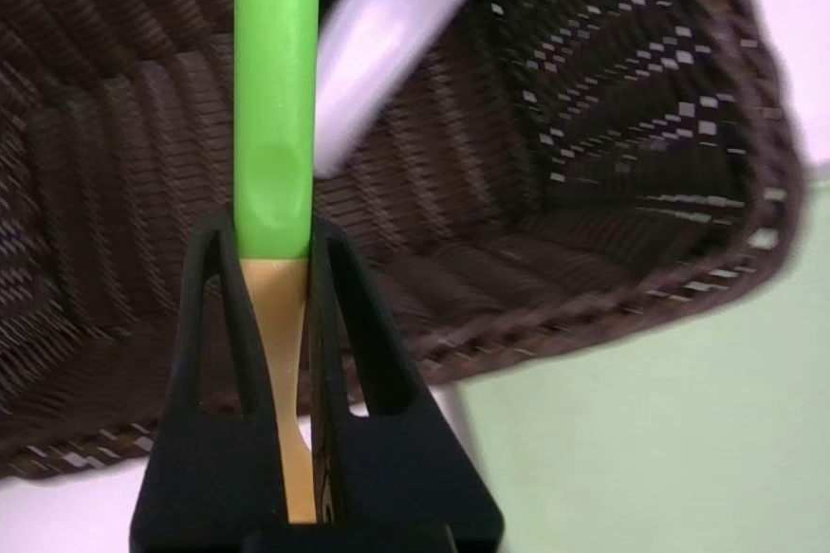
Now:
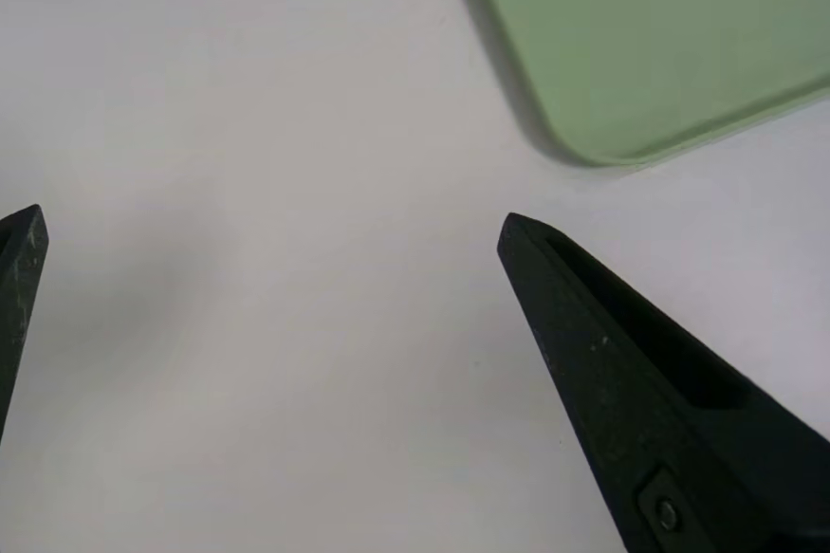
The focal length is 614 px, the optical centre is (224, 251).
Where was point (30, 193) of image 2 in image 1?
out of view
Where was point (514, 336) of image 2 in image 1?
out of view
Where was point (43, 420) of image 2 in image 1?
out of view
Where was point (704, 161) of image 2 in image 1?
out of view
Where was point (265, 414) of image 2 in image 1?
out of view
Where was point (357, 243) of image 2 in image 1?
out of view
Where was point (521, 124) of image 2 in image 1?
out of view
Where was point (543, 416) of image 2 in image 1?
out of view
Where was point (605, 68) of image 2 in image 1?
out of view
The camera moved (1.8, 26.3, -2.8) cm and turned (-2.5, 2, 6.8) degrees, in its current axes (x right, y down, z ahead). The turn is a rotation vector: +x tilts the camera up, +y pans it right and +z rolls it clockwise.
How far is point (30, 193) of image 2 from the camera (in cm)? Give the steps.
In image 1: out of view, so can't triangulate
Estimated depth ≈ 32.8 cm
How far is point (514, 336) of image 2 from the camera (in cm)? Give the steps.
In image 1: out of view, so can't triangulate
Estimated depth ≈ 28.3 cm
